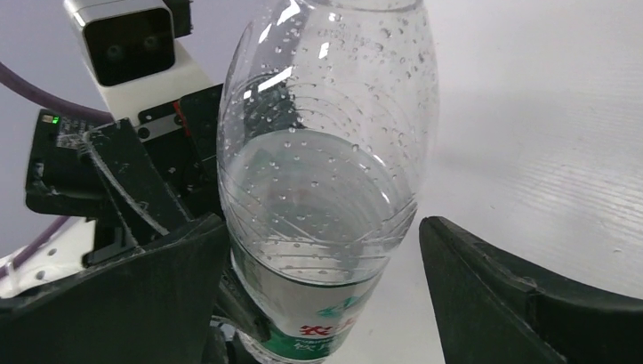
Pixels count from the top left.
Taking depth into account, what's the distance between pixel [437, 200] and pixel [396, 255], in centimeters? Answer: 8.4 centimeters
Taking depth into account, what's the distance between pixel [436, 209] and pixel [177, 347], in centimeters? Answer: 36.8 centimeters
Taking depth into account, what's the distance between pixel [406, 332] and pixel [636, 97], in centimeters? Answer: 31.2 centimeters
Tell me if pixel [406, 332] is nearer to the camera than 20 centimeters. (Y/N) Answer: N
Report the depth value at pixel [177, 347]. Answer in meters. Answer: 0.102 meters
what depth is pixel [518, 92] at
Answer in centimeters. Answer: 37.9 centimeters
